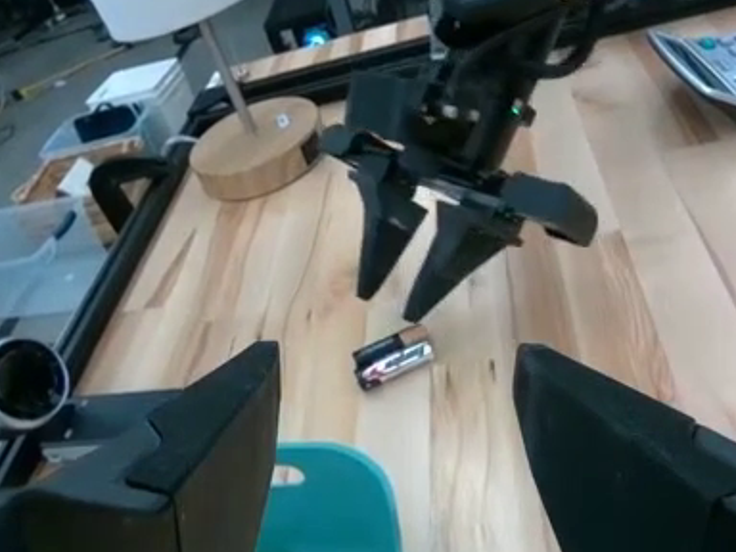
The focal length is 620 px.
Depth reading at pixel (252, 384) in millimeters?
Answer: ~84 mm
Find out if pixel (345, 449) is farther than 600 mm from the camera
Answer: No
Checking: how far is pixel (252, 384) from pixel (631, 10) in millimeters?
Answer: ~661 mm
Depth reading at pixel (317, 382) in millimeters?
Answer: ~402 mm
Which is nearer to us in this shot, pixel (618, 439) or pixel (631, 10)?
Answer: Pixel (618, 439)
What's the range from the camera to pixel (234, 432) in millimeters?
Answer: ~75 mm
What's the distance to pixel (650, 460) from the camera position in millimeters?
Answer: ~69 mm
